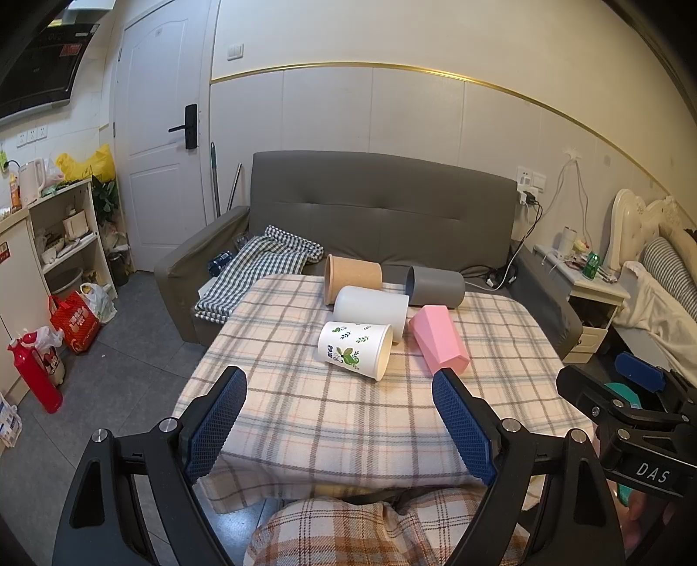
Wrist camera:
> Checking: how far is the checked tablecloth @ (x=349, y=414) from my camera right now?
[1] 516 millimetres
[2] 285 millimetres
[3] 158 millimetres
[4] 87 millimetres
2
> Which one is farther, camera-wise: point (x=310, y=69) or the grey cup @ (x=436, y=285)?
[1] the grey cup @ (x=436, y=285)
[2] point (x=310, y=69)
2
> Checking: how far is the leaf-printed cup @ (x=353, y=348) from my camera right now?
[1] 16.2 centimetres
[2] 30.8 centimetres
2
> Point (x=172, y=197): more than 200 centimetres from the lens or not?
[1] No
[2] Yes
1
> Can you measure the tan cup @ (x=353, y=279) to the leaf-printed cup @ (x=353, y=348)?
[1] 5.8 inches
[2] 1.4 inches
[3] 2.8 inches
1
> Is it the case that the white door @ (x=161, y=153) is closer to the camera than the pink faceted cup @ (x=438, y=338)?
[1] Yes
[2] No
2
